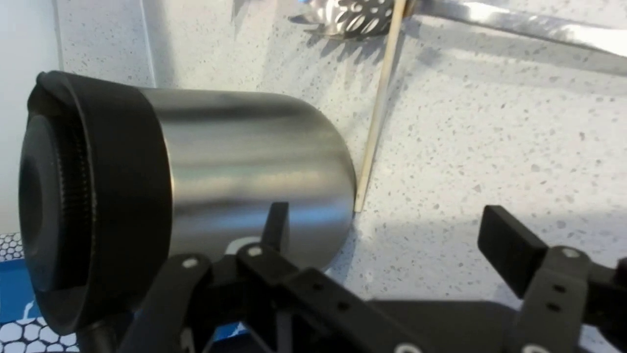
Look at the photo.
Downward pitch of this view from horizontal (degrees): 48
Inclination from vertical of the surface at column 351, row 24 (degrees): 75
